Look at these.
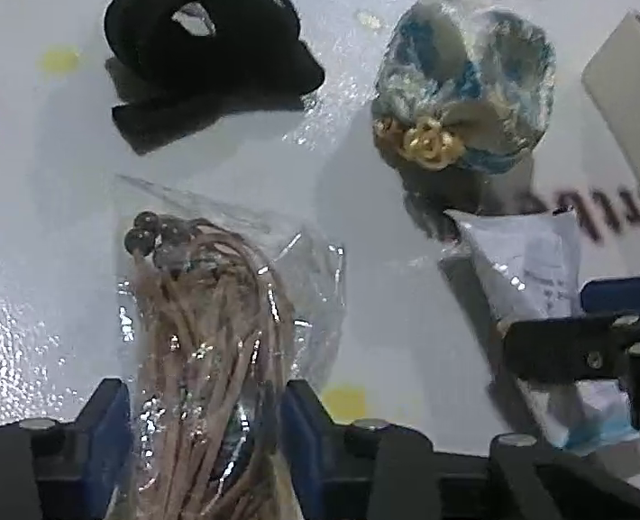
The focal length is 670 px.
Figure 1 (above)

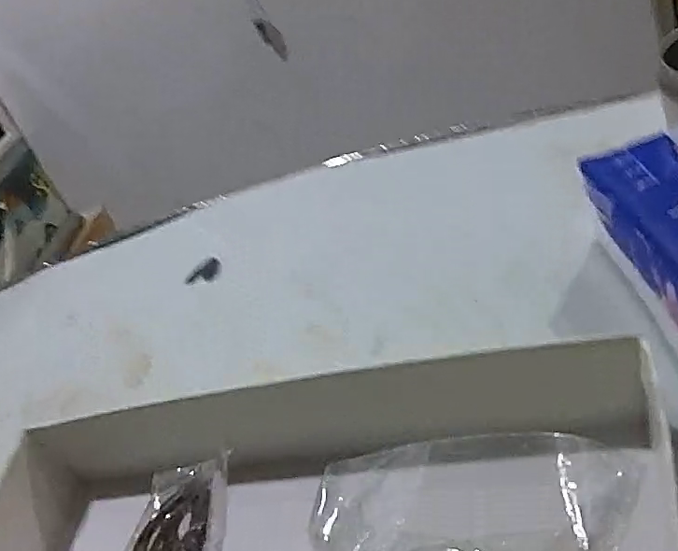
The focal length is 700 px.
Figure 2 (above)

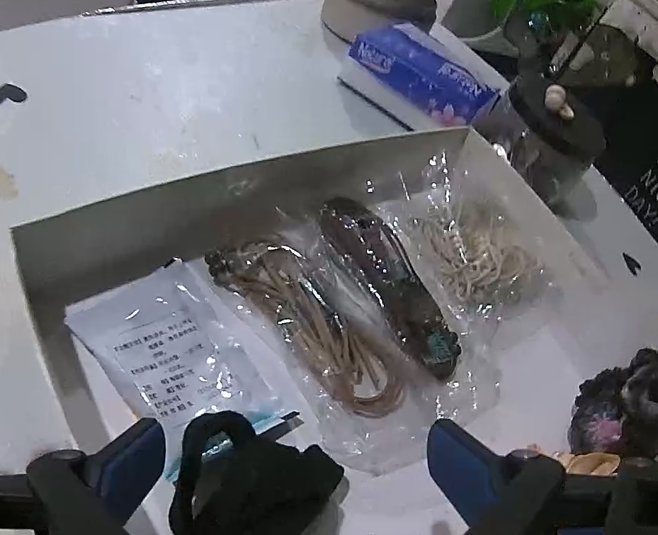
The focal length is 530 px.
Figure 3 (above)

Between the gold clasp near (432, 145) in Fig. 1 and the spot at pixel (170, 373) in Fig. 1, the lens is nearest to the spot at pixel (170, 373) in Fig. 1.
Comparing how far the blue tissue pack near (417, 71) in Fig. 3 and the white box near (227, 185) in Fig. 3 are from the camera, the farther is the blue tissue pack.
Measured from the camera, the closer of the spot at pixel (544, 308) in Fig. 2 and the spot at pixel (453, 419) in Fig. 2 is the spot at pixel (453, 419) in Fig. 2.
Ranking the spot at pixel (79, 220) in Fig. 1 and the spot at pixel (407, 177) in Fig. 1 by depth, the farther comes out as the spot at pixel (407, 177) in Fig. 1.
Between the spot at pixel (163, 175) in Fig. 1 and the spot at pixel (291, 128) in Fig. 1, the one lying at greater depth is the spot at pixel (291, 128) in Fig. 1.
